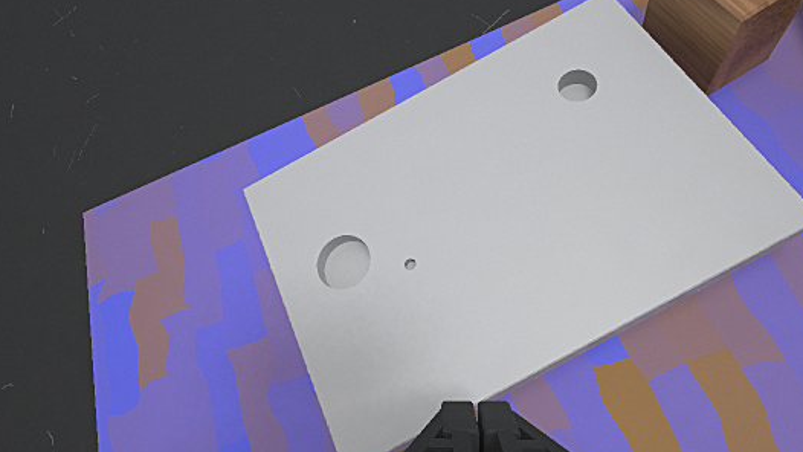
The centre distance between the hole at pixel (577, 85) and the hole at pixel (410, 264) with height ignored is 9.0 cm.
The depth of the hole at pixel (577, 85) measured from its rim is 0.9 cm.
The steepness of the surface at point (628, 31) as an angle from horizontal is 0 deg.
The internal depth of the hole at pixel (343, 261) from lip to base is 0.7 cm.
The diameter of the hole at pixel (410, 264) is 0.4 cm.
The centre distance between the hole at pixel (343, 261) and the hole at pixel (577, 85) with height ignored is 10.7 cm.
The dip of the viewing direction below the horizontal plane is 65 deg.
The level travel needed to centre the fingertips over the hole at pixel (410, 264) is 5.7 cm.
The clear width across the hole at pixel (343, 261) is 2.0 cm.
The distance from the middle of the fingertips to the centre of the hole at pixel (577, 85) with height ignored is 12.1 cm.
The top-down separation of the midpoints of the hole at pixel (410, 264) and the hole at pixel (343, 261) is 2.5 cm.
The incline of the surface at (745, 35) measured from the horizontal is 90 deg.
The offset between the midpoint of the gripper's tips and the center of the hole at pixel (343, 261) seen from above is 7.3 cm.
